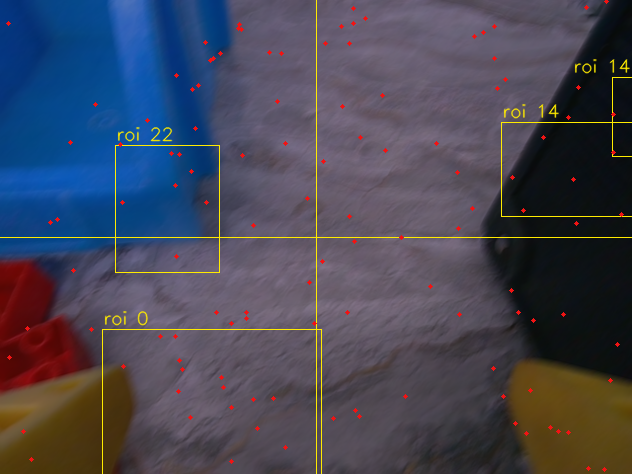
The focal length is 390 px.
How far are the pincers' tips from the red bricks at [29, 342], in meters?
0.112m in a straight line.

